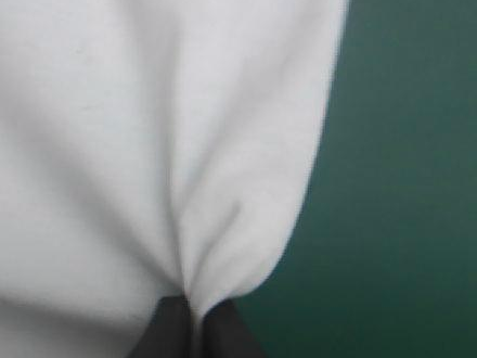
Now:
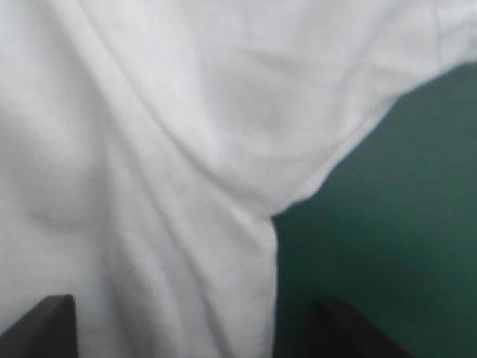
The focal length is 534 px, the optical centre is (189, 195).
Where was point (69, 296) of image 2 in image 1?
on the gripper
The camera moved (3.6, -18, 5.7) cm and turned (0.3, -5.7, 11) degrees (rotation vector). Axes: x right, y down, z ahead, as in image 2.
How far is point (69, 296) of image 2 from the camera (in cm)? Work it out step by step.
In image 1: it moves with the camera, so can't triangulate
Depth by eye ≈ 11.7 cm
